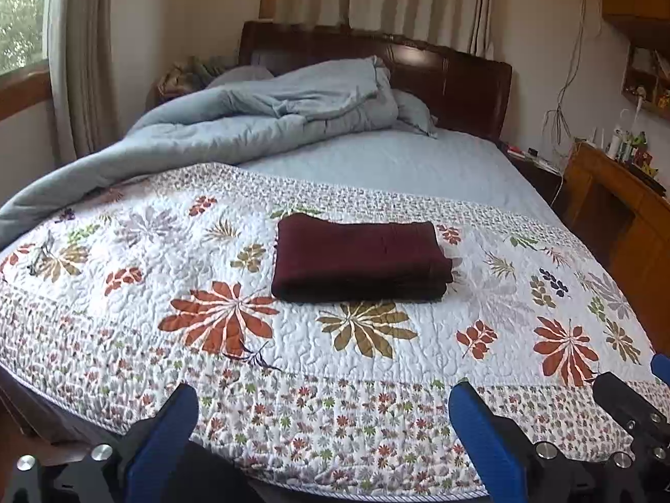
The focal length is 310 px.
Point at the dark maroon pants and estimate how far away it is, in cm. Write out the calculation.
Pixel: (360, 264)
Endpoints: (274, 257), (452, 268)
Size in the image = sqrt((452 - 274)**2 + (268 - 257)**2) = 178 px
Real size ~ 30.4 cm
Distance from the camera = focal length * real size / size in the image = 310 * 30.4 / 178 = 52.9 cm
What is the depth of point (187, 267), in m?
0.52
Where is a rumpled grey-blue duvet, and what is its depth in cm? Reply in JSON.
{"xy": [271, 110], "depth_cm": 106.3}
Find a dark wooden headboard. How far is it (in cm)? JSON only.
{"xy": [456, 80], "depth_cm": 152.9}
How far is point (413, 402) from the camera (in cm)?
37.5
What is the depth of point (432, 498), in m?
0.30
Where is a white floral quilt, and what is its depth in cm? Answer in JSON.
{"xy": [221, 357], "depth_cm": 39.6}
